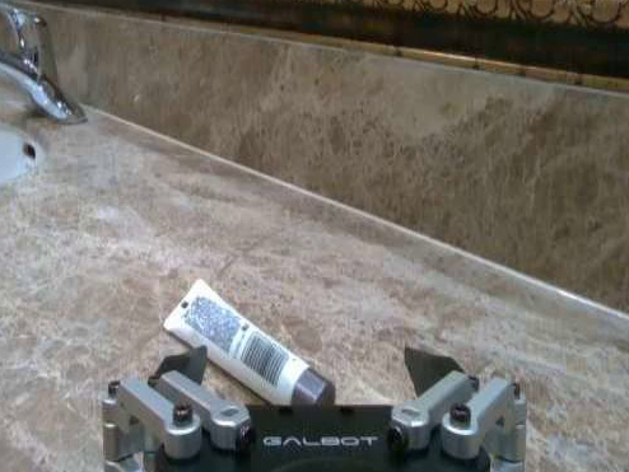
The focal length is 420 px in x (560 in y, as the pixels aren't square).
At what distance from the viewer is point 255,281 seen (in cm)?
31.7

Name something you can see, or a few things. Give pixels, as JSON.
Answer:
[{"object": "chrome tap", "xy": [14, 56]}]

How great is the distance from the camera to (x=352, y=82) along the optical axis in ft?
1.39

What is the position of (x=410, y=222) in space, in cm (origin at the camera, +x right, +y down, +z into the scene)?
(9.3, -1.0, 41.6)

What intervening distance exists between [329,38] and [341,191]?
0.399ft

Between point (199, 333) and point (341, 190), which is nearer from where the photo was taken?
point (199, 333)

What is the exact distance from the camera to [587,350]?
0.29 meters

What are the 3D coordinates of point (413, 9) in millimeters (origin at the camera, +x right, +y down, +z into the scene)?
(86, -150, 370)

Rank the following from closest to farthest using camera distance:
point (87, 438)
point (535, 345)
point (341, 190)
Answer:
point (87, 438), point (535, 345), point (341, 190)

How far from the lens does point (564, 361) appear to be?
0.918 ft

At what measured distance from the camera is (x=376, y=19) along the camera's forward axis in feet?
1.30

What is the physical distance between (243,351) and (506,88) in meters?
0.27

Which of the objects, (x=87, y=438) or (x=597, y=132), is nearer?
(x=87, y=438)

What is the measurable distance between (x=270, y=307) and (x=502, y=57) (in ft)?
0.81

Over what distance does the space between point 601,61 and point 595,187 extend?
0.230ft

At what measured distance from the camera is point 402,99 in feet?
1.31

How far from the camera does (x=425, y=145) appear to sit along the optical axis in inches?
15.61

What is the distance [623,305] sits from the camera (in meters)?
0.34
